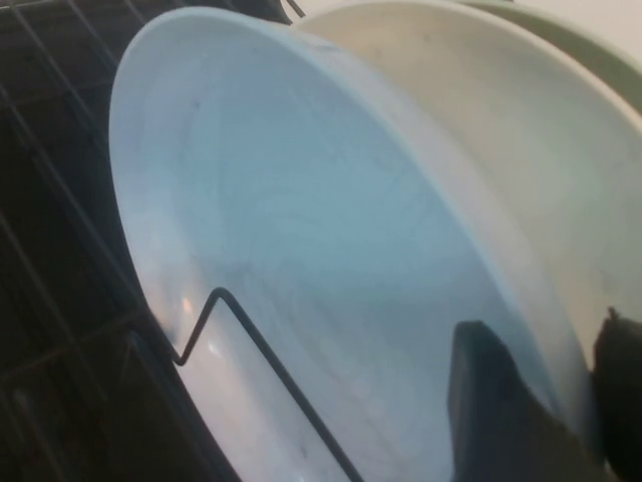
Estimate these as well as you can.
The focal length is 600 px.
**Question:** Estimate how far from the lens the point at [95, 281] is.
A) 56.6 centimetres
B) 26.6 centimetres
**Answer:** B

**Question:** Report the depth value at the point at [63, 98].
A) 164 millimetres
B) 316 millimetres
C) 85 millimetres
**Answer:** B

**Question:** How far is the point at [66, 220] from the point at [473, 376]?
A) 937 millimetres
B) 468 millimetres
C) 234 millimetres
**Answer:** C

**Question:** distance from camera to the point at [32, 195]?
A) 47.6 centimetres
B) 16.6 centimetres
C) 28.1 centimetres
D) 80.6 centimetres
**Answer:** C

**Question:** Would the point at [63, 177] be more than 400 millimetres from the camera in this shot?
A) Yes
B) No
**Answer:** B

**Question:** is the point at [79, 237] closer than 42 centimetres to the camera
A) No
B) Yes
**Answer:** B

